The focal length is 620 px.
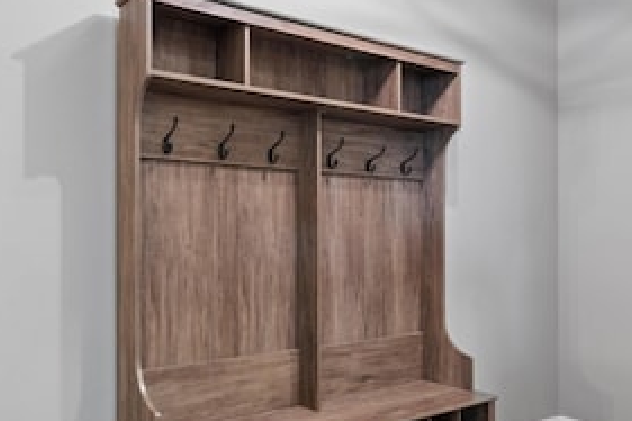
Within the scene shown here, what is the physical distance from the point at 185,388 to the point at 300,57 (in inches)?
55.2

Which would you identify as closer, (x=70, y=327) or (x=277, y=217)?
(x=70, y=327)

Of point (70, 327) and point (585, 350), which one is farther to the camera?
point (585, 350)

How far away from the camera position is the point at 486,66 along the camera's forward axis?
3513 millimetres

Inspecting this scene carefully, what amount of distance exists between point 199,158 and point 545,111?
95.0 inches

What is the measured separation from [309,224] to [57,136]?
39.3 inches

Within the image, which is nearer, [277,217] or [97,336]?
[97,336]

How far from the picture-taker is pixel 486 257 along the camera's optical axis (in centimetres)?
343

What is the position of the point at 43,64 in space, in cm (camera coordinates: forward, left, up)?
(199, 89, 47)

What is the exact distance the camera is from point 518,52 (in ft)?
12.1

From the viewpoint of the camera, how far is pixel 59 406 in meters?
1.94

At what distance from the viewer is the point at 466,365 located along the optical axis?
275 centimetres

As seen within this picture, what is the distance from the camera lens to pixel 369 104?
2734 millimetres

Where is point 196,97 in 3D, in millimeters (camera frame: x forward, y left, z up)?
(2258, 442, 403)

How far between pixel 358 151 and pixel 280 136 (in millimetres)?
441

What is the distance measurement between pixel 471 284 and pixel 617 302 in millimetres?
896

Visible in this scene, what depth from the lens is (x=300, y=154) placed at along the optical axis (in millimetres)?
2540

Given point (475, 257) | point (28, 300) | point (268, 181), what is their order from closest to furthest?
1. point (28, 300)
2. point (268, 181)
3. point (475, 257)

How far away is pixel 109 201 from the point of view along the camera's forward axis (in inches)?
82.1

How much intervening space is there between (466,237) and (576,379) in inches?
46.6

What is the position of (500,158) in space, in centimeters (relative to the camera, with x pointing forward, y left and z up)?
(354, -101, 27)

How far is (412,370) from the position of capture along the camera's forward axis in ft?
9.43

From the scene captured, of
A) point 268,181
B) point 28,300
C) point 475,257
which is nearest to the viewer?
point 28,300
